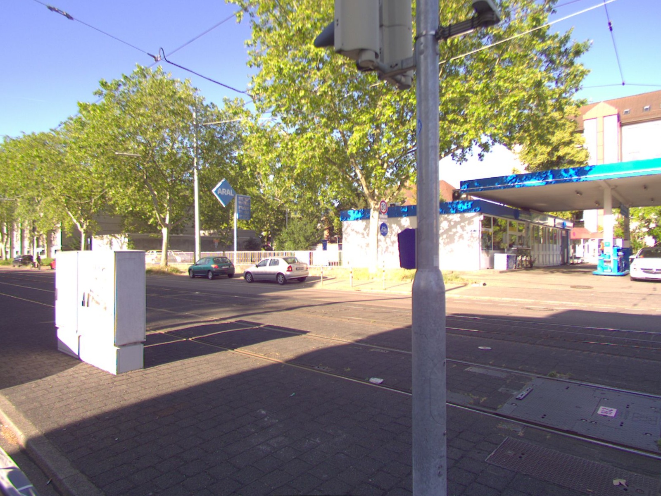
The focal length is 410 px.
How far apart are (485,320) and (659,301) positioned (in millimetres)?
7808

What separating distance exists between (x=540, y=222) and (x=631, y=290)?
754 inches

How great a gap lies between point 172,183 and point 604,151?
4889 centimetres

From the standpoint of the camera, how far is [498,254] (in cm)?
2400

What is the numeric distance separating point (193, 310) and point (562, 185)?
19.5m

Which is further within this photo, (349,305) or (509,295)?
(509,295)

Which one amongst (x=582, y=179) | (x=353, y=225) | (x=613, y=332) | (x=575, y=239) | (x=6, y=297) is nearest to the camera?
(x=613, y=332)

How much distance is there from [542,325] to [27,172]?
4641 centimetres

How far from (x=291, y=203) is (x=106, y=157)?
3190 cm

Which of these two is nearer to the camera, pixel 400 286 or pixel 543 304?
pixel 543 304

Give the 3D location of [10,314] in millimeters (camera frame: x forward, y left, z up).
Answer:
(9540, 7587, -1537)

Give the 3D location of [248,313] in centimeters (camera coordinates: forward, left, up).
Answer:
(937, 189, -146)

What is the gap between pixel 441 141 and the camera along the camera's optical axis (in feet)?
6.24

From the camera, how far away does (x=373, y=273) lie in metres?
21.4

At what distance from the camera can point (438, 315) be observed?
29.2ft

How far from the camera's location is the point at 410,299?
14017 millimetres

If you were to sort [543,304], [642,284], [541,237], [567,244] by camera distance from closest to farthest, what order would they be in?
[543,304]
[642,284]
[541,237]
[567,244]

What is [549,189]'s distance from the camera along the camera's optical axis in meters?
22.8

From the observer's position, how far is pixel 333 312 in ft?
31.0

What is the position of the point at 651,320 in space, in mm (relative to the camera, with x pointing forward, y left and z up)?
(8738, -6629, -1456)

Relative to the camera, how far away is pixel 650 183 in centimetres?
2123

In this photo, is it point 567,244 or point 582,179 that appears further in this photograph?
point 567,244

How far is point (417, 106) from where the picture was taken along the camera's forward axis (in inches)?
75.2
